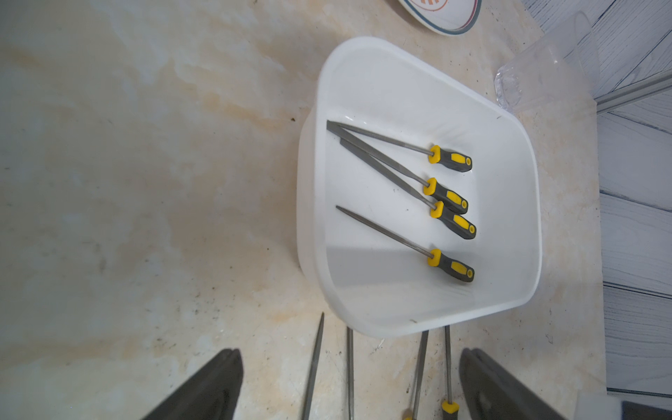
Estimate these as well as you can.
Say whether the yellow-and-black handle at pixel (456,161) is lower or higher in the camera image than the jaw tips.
higher

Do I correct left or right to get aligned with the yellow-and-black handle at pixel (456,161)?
right

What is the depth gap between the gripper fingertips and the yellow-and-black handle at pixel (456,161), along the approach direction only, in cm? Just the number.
18.0

